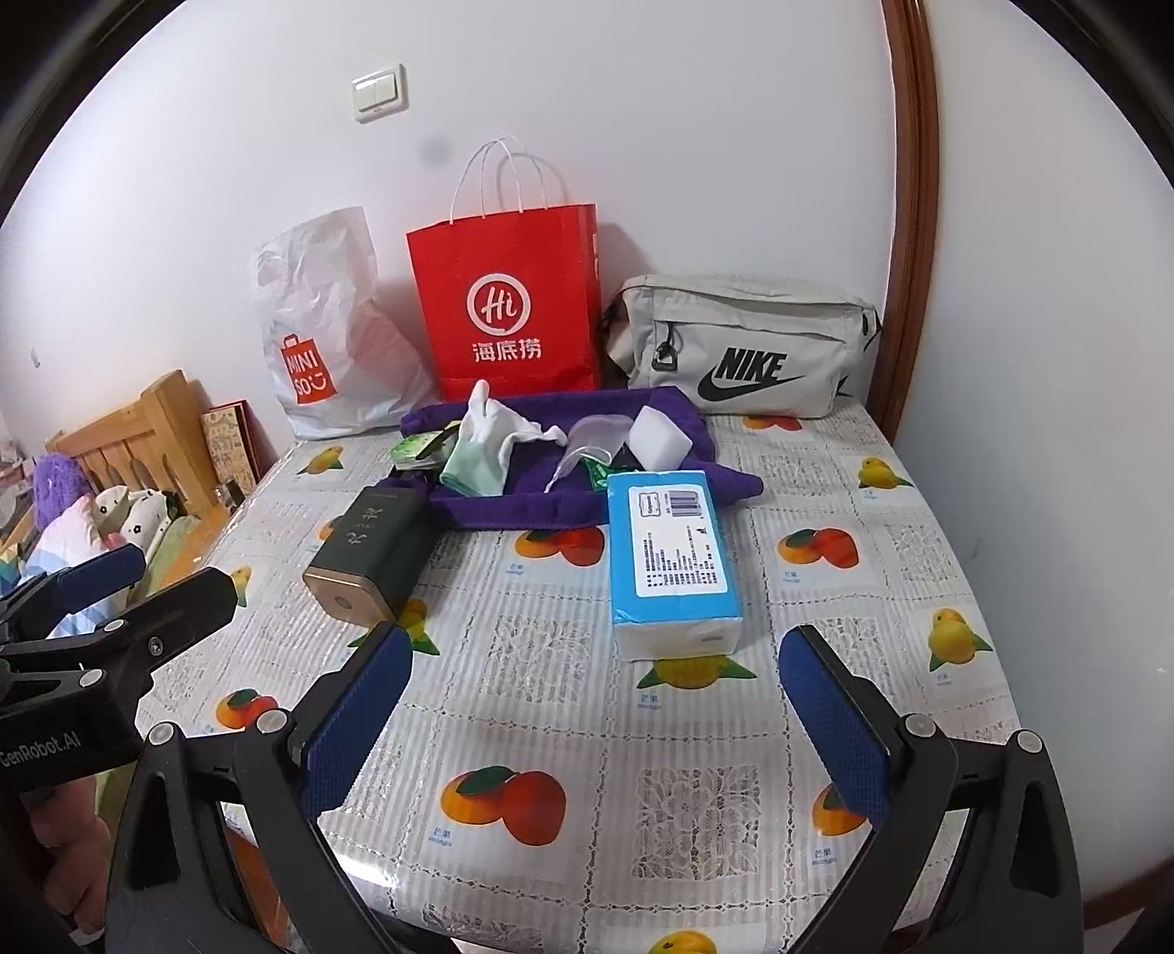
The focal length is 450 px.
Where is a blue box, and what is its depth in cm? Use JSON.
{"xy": [674, 597], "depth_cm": 29.8}
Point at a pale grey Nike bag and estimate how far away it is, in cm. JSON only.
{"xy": [743, 346], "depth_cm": 52.6}
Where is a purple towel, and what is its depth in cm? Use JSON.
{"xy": [572, 505], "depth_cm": 42.1}
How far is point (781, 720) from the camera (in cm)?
27.2
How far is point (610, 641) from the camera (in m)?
0.341
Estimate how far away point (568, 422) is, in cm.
58.1
